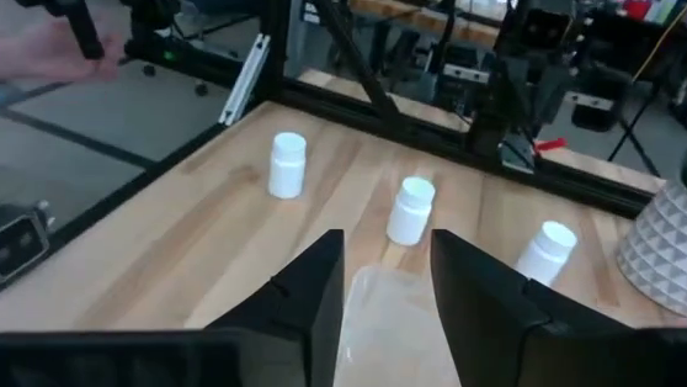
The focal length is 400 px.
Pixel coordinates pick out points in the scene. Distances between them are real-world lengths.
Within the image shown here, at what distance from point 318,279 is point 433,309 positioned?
0.319 metres

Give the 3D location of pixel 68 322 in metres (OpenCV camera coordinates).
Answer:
(-0.215, 0.101, 0.321)

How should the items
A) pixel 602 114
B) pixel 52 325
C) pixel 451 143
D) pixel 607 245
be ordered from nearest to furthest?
pixel 52 325 → pixel 602 114 → pixel 607 245 → pixel 451 143

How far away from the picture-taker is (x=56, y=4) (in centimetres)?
51.0

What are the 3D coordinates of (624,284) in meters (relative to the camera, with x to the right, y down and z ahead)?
(0.335, 0.108, 0.463)

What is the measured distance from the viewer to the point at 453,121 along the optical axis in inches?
27.55

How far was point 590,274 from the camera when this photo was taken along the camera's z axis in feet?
1.535

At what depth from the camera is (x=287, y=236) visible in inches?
17.30

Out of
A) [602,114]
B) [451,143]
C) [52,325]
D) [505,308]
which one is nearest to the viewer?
[505,308]

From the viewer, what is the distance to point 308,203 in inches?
19.26

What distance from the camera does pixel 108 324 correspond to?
0.326 metres

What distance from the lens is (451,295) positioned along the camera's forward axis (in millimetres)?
90

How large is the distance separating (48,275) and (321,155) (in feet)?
1.114

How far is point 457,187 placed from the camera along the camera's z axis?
0.569 meters

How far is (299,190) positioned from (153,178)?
17.2 cm

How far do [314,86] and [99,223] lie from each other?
428 mm

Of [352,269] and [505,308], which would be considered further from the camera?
[352,269]

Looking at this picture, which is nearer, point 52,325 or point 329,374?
point 329,374

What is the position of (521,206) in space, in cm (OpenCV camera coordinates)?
(25.2, 1.8, 55.8)

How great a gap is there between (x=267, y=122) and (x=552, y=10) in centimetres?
41.5

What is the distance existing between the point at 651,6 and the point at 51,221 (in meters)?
3.704

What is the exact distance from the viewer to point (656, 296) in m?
0.441
